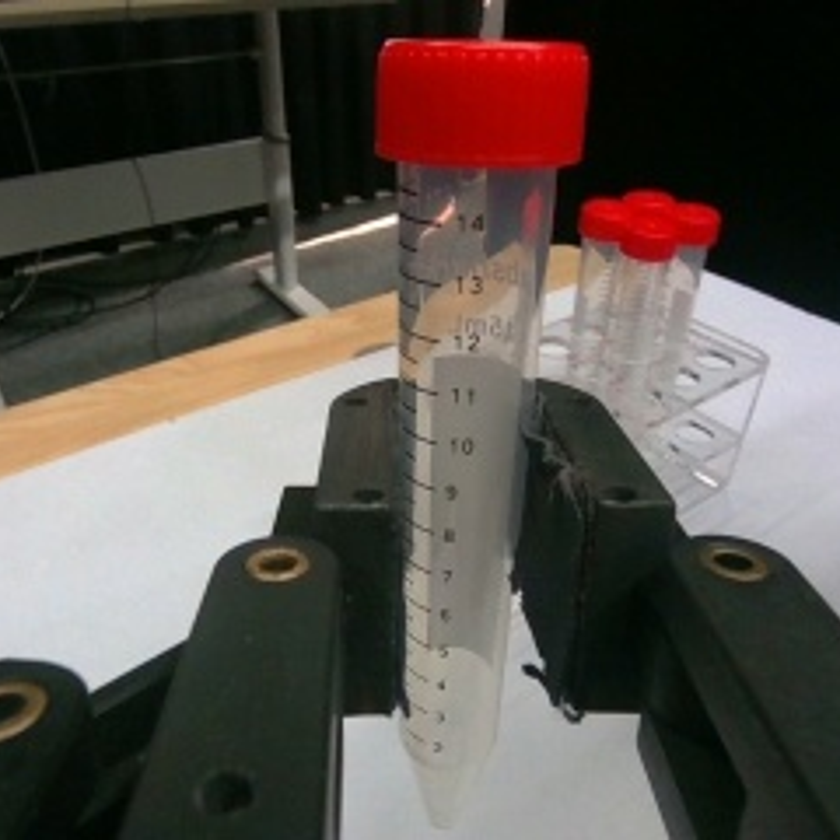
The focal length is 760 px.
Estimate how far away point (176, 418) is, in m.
0.41
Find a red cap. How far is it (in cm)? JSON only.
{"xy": [484, 99], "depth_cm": 6.4}
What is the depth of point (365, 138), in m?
2.39
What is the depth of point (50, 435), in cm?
42.8
